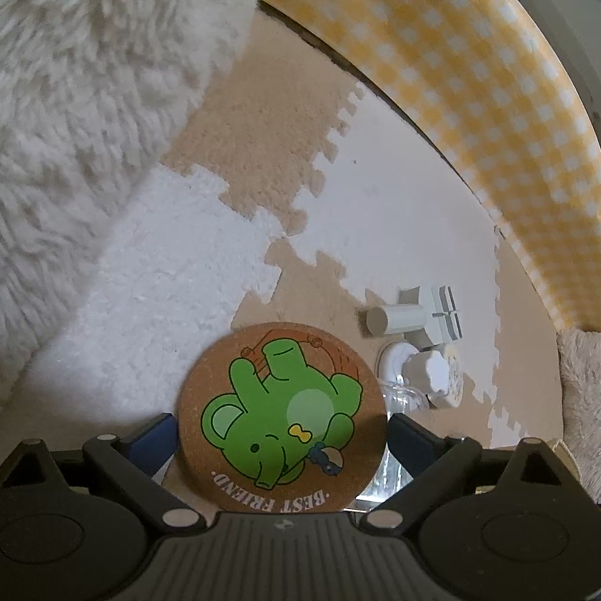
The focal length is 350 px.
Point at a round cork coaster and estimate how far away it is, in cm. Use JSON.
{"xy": [282, 416], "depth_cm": 14.3}
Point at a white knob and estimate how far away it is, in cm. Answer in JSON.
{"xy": [422, 370], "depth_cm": 20.8}
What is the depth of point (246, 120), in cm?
21.1
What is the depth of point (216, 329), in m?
0.17
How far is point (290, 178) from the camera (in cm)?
22.1
